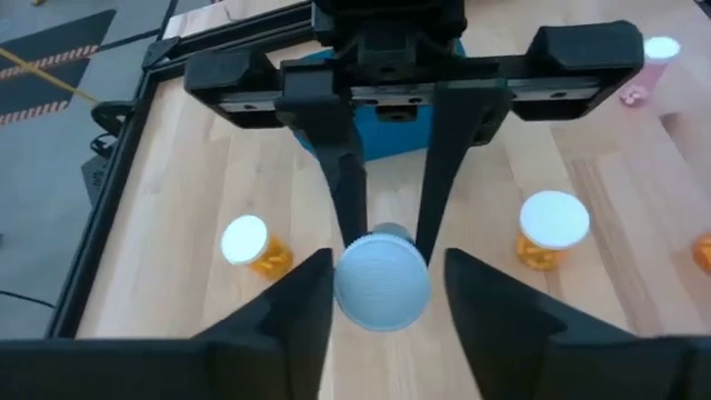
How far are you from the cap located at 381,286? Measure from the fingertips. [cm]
0.8 cm
